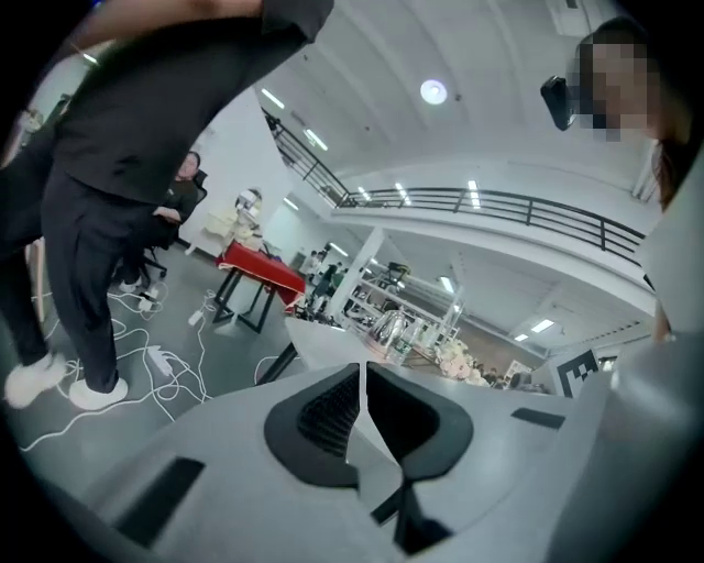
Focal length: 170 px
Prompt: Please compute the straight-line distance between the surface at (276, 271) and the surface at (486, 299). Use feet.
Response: Roughly 16.3 feet.

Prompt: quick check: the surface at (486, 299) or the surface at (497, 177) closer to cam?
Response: The surface at (497, 177).

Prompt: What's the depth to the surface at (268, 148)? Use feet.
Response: Roughly 7.9 feet.

